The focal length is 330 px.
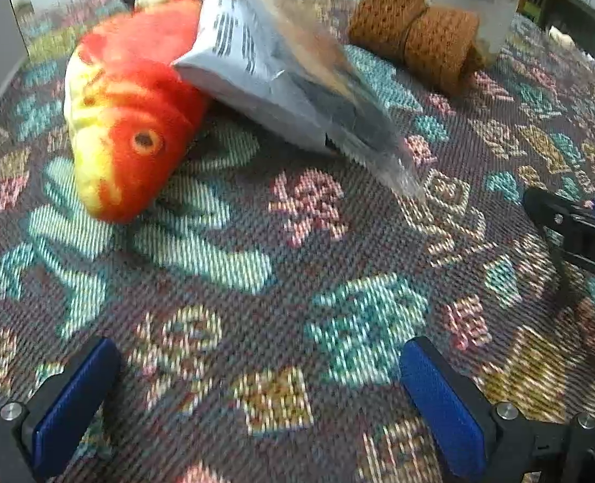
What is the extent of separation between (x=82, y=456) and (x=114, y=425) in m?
0.019

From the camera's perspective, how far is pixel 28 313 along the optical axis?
107 mm

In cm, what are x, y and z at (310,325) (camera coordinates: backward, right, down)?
(-12.3, 0.5, 3.1)

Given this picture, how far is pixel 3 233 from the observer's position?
0.406 feet

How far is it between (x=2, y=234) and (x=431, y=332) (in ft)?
0.693

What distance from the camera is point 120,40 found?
5.17 inches

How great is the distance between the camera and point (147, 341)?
111mm

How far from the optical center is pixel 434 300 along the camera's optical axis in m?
0.133

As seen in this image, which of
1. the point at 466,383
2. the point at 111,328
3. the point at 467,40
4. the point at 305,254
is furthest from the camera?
the point at 467,40

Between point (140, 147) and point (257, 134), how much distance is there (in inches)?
2.93

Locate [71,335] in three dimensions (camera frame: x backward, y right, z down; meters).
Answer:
(-0.106, -0.088, 0.038)

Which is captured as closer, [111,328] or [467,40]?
[111,328]

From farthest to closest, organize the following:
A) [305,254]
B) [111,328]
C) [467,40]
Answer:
[467,40]
[305,254]
[111,328]

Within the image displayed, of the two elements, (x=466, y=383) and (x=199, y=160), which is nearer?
(x=466, y=383)

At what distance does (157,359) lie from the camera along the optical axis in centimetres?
10.8

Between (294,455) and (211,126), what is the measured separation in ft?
0.540

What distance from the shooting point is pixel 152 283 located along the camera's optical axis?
0.123 meters

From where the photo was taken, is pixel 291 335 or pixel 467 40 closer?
pixel 291 335

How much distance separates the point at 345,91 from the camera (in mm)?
152

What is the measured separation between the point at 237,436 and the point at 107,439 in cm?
4.7

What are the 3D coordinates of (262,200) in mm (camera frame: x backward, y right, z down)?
(-151, -16, -19)

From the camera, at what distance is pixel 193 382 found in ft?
0.347

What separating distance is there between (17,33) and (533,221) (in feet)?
1.542
